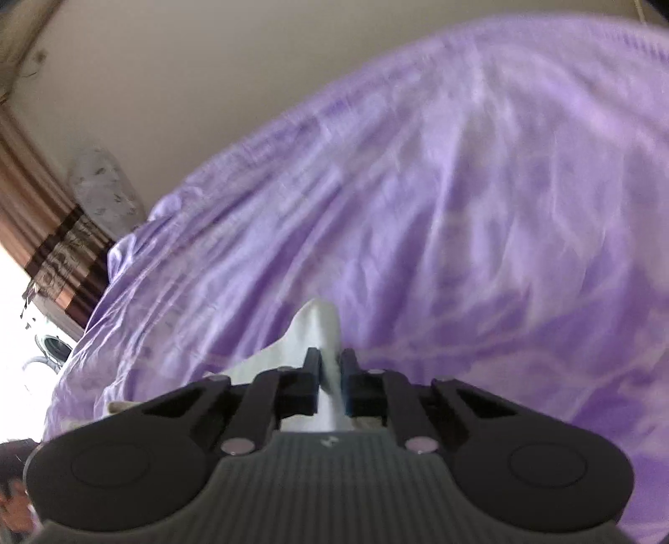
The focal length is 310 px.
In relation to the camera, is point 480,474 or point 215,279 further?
point 215,279

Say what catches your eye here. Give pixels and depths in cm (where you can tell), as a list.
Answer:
- brown striped curtain (50, 218)
- patterned grey pillow (104, 188): 145.8 cm
- white cloth (316, 327)

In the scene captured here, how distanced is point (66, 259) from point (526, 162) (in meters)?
1.841

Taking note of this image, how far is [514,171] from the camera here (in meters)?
0.234

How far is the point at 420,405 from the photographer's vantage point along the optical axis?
73mm

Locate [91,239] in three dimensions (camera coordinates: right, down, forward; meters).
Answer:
(-1.430, -0.250, 1.441)

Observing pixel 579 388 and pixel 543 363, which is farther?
pixel 543 363

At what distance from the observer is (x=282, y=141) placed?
71.0 cm

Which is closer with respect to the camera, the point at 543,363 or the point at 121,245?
the point at 543,363

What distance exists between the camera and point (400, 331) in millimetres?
211

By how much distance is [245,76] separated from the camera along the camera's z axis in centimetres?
129.7

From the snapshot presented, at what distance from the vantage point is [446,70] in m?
0.493

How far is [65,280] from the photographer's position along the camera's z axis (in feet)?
3.837

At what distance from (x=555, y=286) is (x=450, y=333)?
7.8 cm

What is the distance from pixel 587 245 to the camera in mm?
157

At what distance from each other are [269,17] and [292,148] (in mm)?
1115

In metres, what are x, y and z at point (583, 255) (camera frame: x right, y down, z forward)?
(0.167, -0.018, 0.157)

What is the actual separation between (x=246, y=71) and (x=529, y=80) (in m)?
1.441
